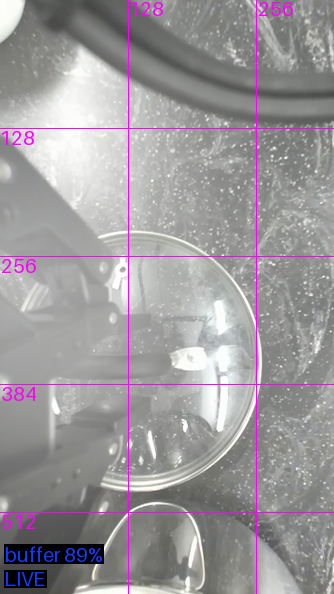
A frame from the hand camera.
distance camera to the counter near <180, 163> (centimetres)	24.1
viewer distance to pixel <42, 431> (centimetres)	9.2
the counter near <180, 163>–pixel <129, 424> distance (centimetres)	18.1
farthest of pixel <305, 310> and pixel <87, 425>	pixel <305, 310>
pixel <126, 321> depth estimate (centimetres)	13.9
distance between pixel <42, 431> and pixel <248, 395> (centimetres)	15.7
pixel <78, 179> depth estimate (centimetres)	25.3
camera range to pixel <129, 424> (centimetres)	14.2
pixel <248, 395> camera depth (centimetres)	22.1
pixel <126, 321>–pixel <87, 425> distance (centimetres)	4.4
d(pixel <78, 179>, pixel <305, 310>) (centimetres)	18.5
